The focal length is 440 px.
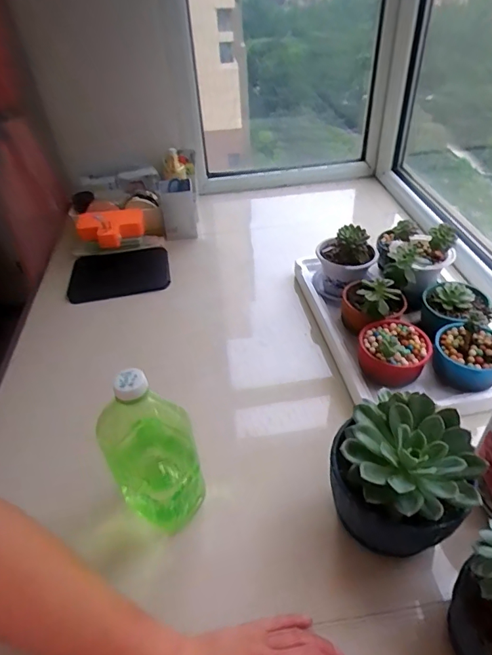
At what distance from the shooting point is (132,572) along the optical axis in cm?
47.9

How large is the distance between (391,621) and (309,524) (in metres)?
0.119

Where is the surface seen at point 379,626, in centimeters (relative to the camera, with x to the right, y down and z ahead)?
(13.2, 29.7, 43.2)

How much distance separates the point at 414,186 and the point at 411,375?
77.3 cm

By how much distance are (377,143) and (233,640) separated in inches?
44.16

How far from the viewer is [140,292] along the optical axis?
0.863 metres

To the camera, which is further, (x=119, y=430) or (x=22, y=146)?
(x=22, y=146)

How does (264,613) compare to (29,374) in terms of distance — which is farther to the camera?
(29,374)

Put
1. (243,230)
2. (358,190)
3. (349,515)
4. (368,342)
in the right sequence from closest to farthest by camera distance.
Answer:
(349,515) → (368,342) → (243,230) → (358,190)

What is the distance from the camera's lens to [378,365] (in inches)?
23.45

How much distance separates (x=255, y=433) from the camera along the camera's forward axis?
2.128 feet

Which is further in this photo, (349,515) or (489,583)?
(349,515)

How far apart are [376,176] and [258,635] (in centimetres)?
110.9

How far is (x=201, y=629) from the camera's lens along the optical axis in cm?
43.2

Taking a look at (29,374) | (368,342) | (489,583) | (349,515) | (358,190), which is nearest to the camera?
(489,583)

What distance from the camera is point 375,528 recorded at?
0.415 m

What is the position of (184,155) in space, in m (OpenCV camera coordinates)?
(-0.154, -0.427, 1.082)

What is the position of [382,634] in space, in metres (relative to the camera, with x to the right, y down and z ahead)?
(0.134, 0.301, 0.427)

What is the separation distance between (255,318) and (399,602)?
0.465 metres

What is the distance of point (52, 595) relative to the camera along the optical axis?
37.0cm

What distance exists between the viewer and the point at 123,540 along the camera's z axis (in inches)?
19.69

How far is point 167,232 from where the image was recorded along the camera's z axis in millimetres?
1016

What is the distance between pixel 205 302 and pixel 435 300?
392mm
